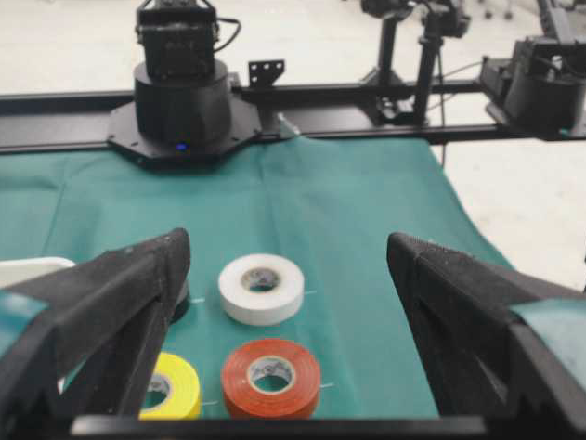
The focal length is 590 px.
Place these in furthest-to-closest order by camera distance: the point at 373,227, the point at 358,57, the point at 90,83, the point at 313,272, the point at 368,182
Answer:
the point at 358,57 → the point at 90,83 → the point at 368,182 → the point at 373,227 → the point at 313,272

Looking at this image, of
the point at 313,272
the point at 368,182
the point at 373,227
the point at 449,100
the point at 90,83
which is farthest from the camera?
the point at 90,83

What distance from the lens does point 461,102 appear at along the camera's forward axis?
3.472ft

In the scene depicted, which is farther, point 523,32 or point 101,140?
point 523,32

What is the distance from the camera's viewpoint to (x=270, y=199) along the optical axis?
2.265 ft

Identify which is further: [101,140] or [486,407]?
[101,140]

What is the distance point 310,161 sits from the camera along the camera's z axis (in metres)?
0.76

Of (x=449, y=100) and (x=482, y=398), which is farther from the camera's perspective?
(x=449, y=100)

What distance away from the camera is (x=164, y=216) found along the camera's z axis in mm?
655

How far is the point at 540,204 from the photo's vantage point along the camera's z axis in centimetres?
207.6

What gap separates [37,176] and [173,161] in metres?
0.16

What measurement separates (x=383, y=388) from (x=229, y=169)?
37.0 cm

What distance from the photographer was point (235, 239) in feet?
2.06

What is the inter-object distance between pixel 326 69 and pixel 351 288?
251.4 cm

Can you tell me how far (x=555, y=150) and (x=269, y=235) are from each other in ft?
6.93

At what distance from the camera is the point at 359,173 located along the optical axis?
74.7 centimetres

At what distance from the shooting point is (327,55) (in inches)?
122.09

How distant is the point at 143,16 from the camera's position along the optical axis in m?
0.71

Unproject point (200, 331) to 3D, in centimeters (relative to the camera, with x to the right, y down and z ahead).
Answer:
(-8.1, 9.8, 51.5)

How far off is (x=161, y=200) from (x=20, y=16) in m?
3.42

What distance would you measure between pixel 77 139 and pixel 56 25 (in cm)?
298.2

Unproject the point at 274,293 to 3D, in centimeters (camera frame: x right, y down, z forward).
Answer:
(-1.6, 6.5, 52.1)

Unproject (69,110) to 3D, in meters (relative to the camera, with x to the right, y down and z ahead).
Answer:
(-0.333, -0.162, 0.871)
